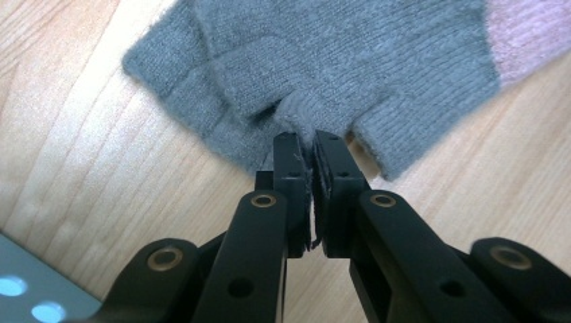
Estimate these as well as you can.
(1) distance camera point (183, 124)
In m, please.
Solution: 0.120m
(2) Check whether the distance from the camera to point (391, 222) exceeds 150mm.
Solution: no
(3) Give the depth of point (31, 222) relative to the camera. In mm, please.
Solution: 114mm
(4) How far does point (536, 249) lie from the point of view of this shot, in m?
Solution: 0.135m
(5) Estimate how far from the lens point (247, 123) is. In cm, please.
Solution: 10.5cm
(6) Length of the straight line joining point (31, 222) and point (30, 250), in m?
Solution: 0.011m
